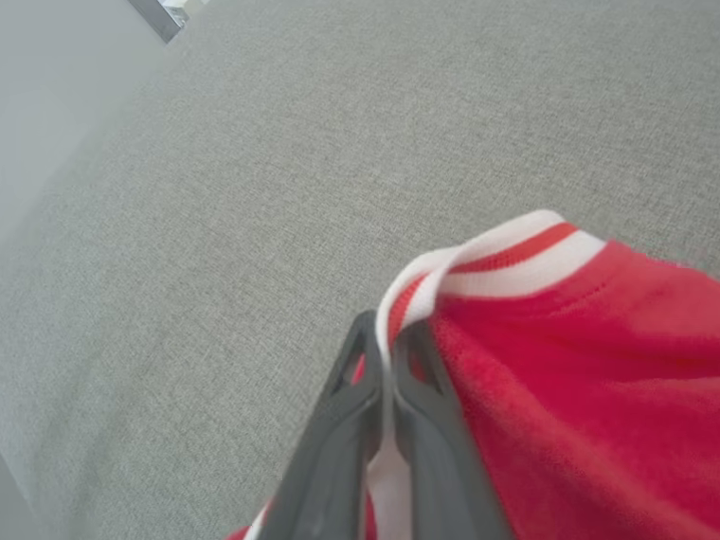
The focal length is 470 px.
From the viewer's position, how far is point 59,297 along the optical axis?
13.23 inches

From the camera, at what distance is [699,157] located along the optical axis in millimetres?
170

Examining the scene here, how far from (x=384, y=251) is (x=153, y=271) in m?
0.153

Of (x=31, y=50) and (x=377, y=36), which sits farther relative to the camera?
(x=31, y=50)

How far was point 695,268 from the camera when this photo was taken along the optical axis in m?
0.149

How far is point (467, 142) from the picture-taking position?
0.221 metres

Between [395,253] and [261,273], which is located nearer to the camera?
[395,253]

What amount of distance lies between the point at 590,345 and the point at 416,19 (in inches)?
9.69

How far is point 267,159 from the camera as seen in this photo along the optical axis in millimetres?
283

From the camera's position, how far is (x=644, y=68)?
0.672 feet

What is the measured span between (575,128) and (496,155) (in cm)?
3.5

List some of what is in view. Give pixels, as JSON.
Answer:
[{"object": "white-and-red band", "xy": [518, 261]}]

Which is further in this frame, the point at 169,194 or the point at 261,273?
the point at 169,194

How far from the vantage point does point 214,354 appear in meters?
0.232

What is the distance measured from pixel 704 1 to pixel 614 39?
0.157 feet

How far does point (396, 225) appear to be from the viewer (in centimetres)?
21.4

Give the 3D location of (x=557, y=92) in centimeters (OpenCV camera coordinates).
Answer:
(9.2, -8.2, 21.6)

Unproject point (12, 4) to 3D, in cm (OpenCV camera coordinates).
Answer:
(-55.9, -42.8, 82.1)
